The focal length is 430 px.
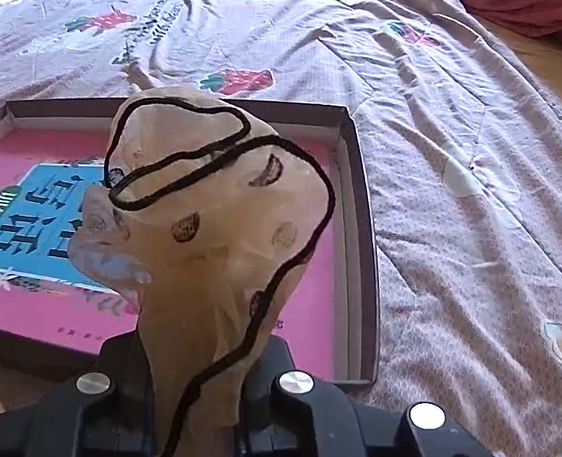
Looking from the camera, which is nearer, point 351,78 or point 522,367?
point 522,367

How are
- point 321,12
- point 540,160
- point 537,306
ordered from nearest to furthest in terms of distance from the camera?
point 537,306 → point 540,160 → point 321,12

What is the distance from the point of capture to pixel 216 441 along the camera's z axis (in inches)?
3.40

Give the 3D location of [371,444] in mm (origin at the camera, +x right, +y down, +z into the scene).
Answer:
(18, 40, 71)

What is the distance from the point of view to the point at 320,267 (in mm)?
230

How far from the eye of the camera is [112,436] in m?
0.07

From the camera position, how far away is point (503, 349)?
19.3cm

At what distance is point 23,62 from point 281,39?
0.33 meters

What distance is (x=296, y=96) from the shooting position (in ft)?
1.29

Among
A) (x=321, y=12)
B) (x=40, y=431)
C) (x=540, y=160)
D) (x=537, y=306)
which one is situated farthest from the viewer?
(x=321, y=12)

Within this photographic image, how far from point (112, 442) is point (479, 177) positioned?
1.007 feet

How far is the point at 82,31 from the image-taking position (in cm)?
51.8

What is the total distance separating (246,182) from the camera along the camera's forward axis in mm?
91

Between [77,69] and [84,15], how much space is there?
23.8cm

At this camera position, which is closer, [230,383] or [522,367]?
[230,383]

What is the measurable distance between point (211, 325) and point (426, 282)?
174 millimetres

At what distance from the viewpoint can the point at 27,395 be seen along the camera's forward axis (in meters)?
0.16

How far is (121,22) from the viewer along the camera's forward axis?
537 mm

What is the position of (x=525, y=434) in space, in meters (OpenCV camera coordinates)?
(0.119, 0.096, 0.160)

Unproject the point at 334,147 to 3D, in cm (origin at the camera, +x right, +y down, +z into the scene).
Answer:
(4.2, -6.0, 32.0)

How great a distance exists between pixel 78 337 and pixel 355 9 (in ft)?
1.93

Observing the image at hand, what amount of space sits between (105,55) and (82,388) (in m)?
0.48
